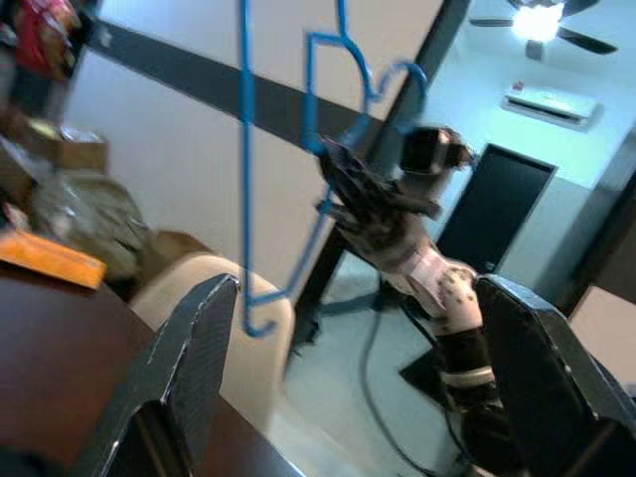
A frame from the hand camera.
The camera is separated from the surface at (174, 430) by 7.0cm.
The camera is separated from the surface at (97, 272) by 67.0cm.
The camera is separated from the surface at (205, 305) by 8.8cm.
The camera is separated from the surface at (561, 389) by 7.4cm.
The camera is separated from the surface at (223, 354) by 9.9cm.
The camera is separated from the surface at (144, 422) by 6.6cm.
